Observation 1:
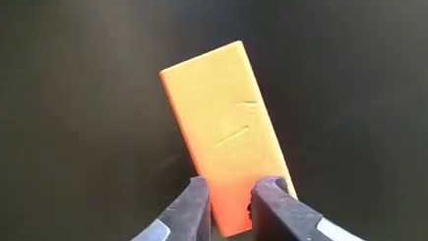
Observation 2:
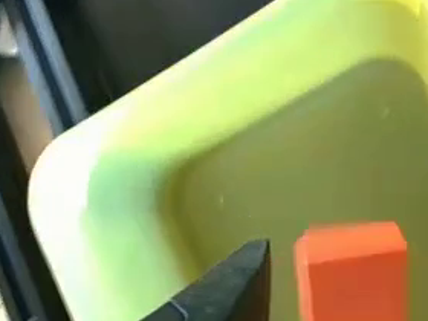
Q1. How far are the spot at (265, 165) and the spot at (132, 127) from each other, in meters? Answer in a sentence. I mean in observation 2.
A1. The distance separating the spot at (265, 165) and the spot at (132, 127) is roughly 0.061 meters.

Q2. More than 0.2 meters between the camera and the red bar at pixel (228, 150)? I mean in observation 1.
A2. No

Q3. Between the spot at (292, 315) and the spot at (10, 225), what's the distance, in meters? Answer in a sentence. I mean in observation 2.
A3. The distance from the spot at (292, 315) to the spot at (10, 225) is 0.128 meters.

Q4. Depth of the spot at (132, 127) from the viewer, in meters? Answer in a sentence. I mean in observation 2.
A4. Seen from the camera, the spot at (132, 127) lies at a depth of 0.154 meters.

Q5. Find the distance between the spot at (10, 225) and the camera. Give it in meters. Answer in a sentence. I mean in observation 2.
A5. The z-distance from the camera to the spot at (10, 225) is 0.232 meters.

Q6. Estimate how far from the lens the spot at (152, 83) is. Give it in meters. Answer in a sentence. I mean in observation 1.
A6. Seen from the camera, the spot at (152, 83) lies at a depth of 0.115 meters.

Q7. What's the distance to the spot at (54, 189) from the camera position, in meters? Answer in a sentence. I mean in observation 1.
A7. The photo places the spot at (54, 189) at a depth of 0.118 meters.

